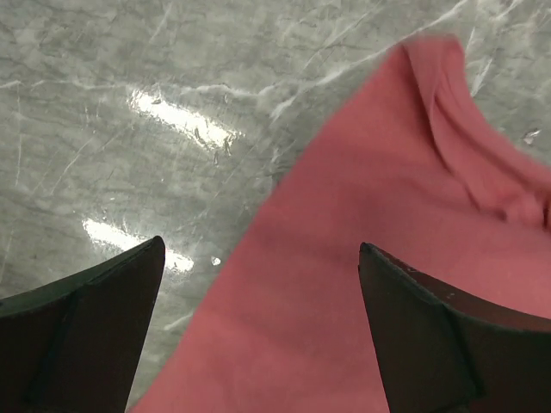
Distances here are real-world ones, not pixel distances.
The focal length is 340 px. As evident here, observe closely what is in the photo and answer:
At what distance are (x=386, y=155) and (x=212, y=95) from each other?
0.425 ft

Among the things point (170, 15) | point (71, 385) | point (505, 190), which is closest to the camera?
point (71, 385)

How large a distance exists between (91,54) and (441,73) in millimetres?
237

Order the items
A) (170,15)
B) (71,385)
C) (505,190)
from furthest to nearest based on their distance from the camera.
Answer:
(505,190) > (170,15) > (71,385)

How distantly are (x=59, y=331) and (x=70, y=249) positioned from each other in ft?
0.616

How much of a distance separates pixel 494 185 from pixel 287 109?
162 millimetres

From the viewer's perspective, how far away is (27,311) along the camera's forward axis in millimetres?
72

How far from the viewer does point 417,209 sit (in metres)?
0.248

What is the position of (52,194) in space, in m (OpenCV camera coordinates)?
(-0.154, -0.010, 0.232)

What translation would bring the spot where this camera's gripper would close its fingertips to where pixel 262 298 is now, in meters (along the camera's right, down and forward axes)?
(-0.003, 0.049, 0.100)

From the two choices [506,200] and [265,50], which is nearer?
[265,50]

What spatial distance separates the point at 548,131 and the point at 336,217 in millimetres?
174

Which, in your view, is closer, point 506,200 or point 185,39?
point 185,39

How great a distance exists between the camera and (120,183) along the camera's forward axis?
0.234 metres

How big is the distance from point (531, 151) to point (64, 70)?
0.338 metres

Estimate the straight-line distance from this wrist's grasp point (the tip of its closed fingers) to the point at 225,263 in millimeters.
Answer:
107

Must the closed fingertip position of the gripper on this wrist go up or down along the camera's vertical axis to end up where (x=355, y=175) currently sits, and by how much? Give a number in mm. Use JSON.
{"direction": "up", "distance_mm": 42}

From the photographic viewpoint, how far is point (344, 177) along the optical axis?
0.797 ft

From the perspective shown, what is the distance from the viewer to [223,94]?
0.751ft

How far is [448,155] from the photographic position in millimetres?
241

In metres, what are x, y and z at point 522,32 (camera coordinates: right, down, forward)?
(0.175, -0.125, 0.236)

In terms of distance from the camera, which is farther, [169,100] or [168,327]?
[168,327]

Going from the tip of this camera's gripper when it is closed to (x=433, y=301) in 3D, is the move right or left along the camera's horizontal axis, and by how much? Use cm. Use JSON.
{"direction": "right", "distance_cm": 4.5}

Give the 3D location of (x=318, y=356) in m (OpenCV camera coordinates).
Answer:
(0.034, 0.113, 0.257)

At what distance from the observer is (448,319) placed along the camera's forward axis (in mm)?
72

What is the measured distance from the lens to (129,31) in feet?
0.715

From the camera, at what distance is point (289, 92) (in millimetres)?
232
